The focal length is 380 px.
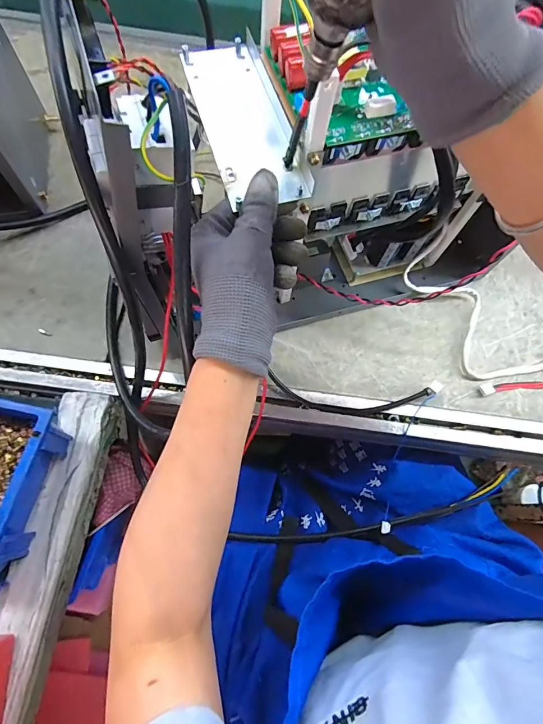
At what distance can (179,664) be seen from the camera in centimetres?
23.2

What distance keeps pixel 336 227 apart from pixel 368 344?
170 mm

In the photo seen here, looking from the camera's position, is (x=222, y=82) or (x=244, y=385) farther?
(x=222, y=82)

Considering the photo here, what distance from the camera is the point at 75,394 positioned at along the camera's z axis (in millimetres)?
431

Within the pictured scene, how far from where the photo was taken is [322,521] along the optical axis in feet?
1.778

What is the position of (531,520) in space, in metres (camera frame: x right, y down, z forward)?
(0.621, 0.379, 0.916)

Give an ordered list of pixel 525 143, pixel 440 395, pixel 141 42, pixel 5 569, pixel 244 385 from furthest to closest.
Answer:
pixel 141 42, pixel 440 395, pixel 5 569, pixel 244 385, pixel 525 143

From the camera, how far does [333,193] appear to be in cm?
37.2

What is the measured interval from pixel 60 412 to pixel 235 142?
0.328 m

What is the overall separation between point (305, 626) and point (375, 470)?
31.9 cm

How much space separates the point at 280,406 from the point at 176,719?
1.010 feet

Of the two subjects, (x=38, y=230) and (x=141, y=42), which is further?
(x=141, y=42)

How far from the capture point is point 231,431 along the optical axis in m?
0.268

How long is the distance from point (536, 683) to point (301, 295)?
0.421 m

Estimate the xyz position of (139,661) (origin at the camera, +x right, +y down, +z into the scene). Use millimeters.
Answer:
(-79, 178, 228)

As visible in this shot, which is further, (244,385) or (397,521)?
(397,521)

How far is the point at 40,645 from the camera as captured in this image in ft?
1.140

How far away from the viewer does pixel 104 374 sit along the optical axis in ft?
1.548

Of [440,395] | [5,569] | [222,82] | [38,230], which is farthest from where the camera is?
[38,230]

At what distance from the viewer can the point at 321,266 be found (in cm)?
50.2

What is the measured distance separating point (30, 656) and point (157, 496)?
0.234 metres

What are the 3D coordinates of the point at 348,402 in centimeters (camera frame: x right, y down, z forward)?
(9.5, 5.1, 47.7)

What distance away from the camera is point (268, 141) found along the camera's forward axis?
0.312 m
